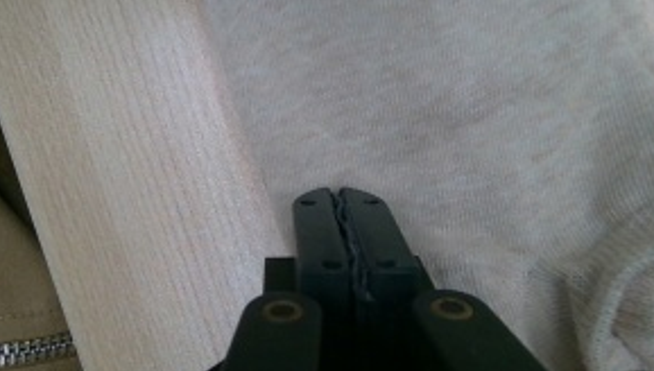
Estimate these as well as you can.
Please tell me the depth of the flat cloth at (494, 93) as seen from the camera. about 10.7cm
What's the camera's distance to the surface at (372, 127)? about 10.8cm
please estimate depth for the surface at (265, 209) about 11.4cm
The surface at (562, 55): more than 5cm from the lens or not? yes
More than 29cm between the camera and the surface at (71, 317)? no
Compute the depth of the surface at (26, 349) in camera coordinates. about 13.8cm
